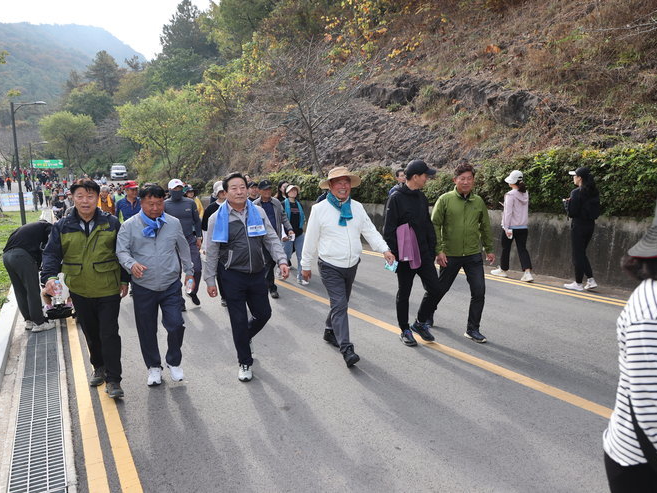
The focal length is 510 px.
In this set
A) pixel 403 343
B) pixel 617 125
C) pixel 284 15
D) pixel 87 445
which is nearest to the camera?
pixel 87 445

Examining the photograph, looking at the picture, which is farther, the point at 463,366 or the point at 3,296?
the point at 3,296

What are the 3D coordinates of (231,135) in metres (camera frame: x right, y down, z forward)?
(-6.79, -7.77, 35.50)

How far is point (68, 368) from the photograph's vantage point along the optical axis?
5686mm

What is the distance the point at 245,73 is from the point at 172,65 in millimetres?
32516

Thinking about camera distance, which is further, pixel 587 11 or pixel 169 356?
pixel 587 11

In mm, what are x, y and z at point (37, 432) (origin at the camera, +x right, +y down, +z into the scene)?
(-2440, 1559, 4205)

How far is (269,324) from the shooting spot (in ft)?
22.9

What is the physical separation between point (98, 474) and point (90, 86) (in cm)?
8469

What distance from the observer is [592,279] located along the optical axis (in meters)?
8.47

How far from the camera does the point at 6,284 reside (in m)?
10.1

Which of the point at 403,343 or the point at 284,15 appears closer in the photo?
the point at 403,343

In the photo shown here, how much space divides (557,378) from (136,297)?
410 cm

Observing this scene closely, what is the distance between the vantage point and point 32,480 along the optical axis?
352cm

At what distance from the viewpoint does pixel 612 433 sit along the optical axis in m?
1.97

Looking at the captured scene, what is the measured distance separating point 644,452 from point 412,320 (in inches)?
208

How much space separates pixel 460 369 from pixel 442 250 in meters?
1.47

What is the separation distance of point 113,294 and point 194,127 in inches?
1377

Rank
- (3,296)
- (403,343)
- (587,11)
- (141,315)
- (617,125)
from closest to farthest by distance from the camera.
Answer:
(141,315) → (403,343) → (3,296) → (617,125) → (587,11)

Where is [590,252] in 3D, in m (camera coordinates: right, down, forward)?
(4.67, 0.11, 9.26)

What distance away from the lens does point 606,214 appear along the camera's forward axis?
9.02m

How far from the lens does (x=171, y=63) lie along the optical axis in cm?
5726

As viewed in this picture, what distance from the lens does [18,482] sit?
3.53 m
